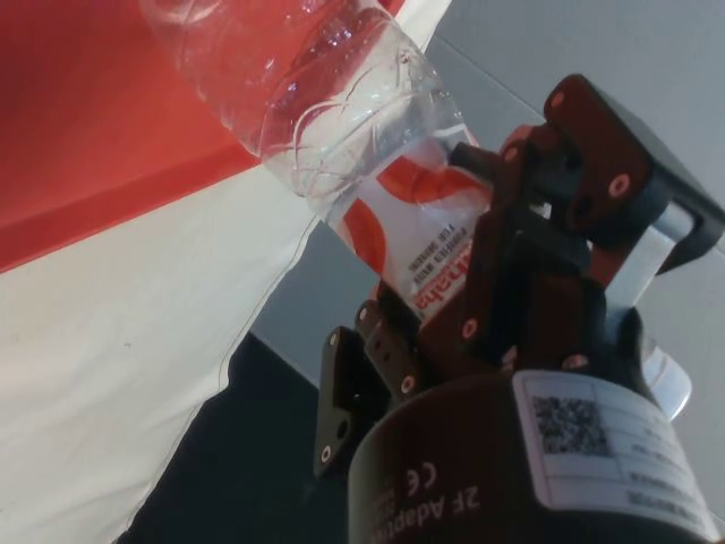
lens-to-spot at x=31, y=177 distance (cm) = 26
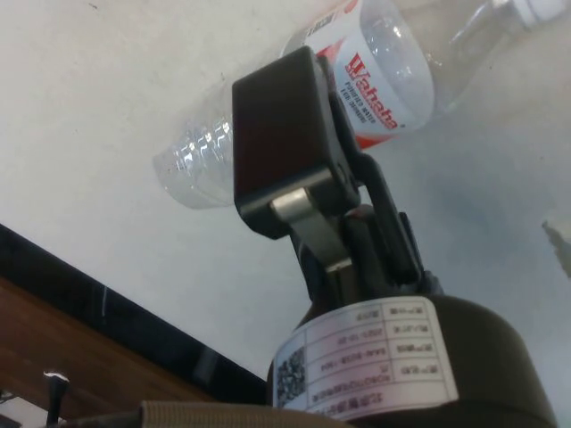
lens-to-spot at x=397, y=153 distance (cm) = 34
